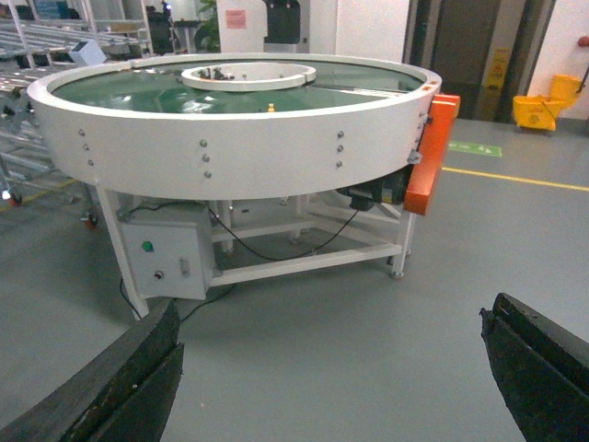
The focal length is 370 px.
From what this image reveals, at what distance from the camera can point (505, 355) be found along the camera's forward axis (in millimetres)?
94

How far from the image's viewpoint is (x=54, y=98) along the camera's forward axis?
1181mm

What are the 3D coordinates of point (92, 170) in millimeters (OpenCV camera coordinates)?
(-645, -181, 1130)

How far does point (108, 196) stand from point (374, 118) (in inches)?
34.10

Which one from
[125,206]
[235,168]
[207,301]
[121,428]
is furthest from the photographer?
[207,301]

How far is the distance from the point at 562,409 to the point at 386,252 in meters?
1.618

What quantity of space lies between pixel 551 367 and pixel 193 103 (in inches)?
54.46

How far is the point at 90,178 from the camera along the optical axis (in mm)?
1148

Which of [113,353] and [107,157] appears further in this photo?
[107,157]

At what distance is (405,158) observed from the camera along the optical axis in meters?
1.305

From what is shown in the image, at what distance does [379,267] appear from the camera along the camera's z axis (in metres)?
1.818

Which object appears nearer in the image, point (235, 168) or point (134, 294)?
point (235, 168)

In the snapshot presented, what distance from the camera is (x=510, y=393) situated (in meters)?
0.093

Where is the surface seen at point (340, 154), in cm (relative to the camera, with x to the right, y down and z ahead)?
(11.0, -22.4, 109.7)

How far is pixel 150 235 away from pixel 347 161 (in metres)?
0.689

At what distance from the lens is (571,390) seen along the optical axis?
0.073 m

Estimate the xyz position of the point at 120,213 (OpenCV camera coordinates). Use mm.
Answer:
(-616, -57, 1244)

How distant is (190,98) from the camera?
1.383 metres

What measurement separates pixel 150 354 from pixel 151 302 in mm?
1571

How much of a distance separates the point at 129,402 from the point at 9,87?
7.362 feet

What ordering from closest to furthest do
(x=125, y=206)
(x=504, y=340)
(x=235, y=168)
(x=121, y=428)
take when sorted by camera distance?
(x=121, y=428)
(x=504, y=340)
(x=235, y=168)
(x=125, y=206)

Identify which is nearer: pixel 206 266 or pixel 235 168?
pixel 235 168

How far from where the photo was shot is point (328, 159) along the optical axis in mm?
1087
